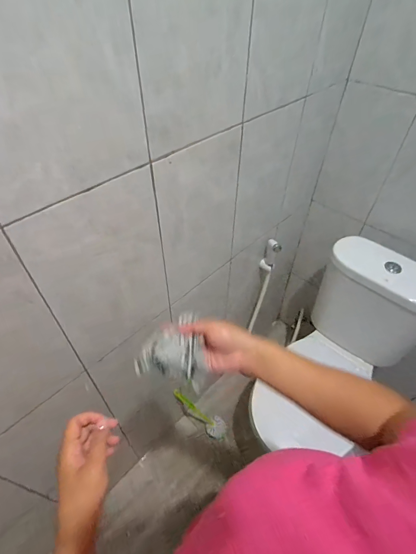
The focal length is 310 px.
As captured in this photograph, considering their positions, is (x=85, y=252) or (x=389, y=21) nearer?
(x=85, y=252)

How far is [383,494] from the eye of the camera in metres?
0.20

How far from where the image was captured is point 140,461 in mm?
1191

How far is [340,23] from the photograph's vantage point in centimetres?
84.4

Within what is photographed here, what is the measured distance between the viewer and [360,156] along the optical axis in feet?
3.29

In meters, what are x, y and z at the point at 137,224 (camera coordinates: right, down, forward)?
(-0.133, -0.099, 0.584)

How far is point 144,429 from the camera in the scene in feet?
4.04

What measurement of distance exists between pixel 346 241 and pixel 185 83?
0.69 metres

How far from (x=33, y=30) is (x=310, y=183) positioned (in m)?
1.02

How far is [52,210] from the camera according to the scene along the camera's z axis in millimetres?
441

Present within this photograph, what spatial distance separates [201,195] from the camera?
0.69m

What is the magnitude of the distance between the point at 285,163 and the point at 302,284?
0.74m

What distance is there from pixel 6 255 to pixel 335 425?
0.50m

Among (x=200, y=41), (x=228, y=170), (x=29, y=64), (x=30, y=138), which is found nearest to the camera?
(x=29, y=64)

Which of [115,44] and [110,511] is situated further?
[110,511]

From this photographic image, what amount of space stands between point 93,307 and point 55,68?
15.59 inches

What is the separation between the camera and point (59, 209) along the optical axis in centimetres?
44.9

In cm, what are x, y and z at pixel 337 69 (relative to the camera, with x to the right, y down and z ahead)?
(38.5, -61.5, 91.3)

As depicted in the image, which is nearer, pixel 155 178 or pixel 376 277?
pixel 155 178

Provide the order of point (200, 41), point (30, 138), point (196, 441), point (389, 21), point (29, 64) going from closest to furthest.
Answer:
1. point (29, 64)
2. point (30, 138)
3. point (200, 41)
4. point (389, 21)
5. point (196, 441)

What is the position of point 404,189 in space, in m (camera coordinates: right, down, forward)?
(0.609, -0.271, 0.958)

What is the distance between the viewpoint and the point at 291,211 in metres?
1.31

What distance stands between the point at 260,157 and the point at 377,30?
0.47 meters
